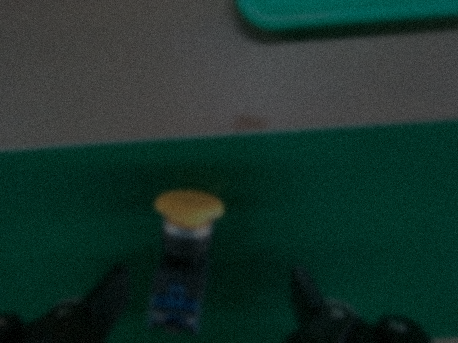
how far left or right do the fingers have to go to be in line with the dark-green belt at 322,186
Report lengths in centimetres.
right by 6.8
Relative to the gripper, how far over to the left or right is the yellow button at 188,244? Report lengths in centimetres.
left by 1.2
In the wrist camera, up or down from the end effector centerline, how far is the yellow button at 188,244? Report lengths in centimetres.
up by 2.3
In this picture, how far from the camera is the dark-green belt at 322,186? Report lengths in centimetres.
17.4
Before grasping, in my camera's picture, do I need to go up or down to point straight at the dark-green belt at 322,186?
up
